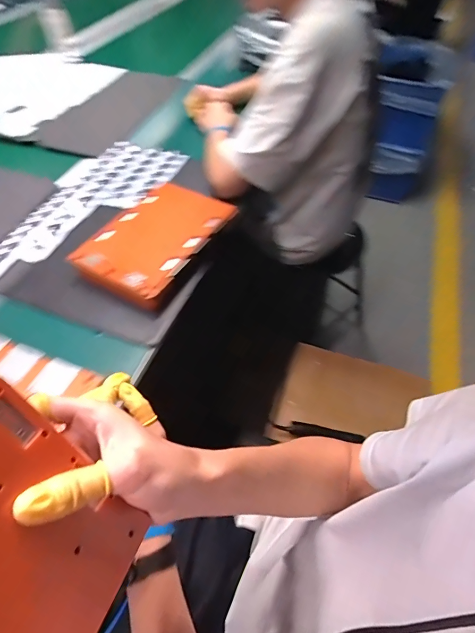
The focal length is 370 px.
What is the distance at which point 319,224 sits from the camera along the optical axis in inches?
34.92

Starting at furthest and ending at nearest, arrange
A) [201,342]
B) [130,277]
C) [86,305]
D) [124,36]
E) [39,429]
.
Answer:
[124,36] > [201,342] > [86,305] > [130,277] > [39,429]

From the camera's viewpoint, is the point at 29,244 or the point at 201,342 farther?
the point at 201,342

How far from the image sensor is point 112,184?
0.756 metres

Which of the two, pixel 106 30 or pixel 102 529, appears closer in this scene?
pixel 102 529

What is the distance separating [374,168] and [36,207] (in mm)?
1289

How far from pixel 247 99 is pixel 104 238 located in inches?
18.20

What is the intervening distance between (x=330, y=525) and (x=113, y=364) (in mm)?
431

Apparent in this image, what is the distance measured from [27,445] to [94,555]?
0.262 feet

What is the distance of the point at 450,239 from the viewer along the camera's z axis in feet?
4.374

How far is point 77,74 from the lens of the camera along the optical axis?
104.2cm

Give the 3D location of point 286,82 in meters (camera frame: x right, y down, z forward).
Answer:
(0.080, -0.385, 0.611)

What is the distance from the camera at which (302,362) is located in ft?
3.531

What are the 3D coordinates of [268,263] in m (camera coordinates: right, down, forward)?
(0.110, -0.193, 1.342)

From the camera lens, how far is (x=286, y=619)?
39.8 cm

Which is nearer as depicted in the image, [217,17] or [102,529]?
[102,529]

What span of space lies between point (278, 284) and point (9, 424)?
1209 millimetres

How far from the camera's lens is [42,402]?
0.245 meters

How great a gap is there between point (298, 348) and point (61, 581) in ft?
3.063

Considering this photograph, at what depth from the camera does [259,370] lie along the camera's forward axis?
1065 millimetres

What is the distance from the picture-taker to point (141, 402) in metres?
0.359

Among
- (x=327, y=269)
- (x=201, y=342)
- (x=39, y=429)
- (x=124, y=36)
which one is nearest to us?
(x=39, y=429)

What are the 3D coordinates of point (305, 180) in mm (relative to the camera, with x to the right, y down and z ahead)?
(146, -292, 798)
